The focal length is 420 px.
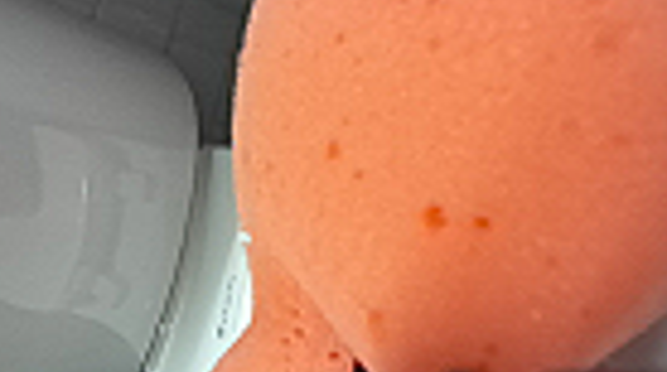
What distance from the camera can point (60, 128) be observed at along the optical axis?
0.956 feet

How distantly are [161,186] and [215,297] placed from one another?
99 mm

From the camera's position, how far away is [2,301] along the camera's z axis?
28.4 cm

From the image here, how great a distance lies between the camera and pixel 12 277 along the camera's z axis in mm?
285

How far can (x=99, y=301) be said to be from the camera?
32.6 centimetres

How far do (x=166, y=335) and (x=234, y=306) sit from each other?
81 mm

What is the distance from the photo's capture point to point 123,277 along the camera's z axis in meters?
0.331

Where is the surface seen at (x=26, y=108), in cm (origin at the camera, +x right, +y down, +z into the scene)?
(-20.7, -5.2, 27.8)

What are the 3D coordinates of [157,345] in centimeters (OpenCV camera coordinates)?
(-15.6, 14.1, 37.1)

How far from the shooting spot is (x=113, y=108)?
31.4 cm

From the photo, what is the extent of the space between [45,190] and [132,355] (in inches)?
6.37

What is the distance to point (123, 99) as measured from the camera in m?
0.318

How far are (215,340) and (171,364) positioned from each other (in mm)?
57

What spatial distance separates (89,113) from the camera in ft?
0.995

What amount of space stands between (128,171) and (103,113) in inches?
1.82

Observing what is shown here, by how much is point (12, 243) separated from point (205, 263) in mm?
133

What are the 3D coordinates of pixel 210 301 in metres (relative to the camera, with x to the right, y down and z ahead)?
(-0.101, 0.095, 0.345)

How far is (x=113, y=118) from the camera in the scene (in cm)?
31.3
